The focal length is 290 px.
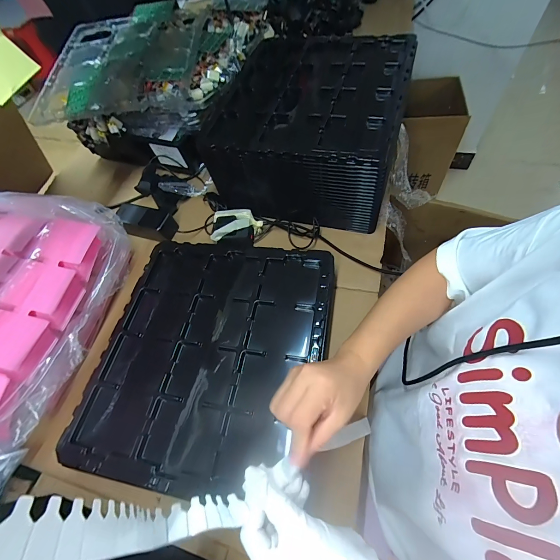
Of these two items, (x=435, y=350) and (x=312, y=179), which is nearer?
(x=435, y=350)

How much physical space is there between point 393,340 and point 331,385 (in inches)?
4.73

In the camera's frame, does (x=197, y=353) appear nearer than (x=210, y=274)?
Yes

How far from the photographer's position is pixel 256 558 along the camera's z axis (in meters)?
0.261

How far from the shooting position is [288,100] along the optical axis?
22.20 inches

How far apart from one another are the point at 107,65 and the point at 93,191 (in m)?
0.299

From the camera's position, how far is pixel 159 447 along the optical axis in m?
0.389

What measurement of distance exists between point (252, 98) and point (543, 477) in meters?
0.674

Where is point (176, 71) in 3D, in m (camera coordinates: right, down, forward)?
(-0.212, -0.426, 0.600)

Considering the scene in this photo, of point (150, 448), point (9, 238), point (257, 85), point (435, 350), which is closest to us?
point (150, 448)

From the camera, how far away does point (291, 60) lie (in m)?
0.639

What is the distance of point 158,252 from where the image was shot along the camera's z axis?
0.551 metres

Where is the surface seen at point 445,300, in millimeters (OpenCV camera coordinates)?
(222, 27, 392)

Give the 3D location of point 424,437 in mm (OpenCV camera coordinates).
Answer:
(165, 179, 335)

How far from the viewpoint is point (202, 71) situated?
64.1 cm

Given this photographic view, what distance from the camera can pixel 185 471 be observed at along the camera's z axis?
1.216ft

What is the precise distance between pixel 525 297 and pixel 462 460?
15.7cm

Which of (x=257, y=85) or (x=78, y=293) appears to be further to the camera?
(x=257, y=85)

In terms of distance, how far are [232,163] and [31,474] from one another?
1.991ft

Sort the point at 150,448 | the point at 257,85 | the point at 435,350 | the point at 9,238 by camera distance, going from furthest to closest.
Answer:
the point at 257,85 > the point at 9,238 > the point at 435,350 > the point at 150,448

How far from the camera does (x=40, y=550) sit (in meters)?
0.142

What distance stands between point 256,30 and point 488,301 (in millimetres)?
847

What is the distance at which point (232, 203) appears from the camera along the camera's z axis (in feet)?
2.136
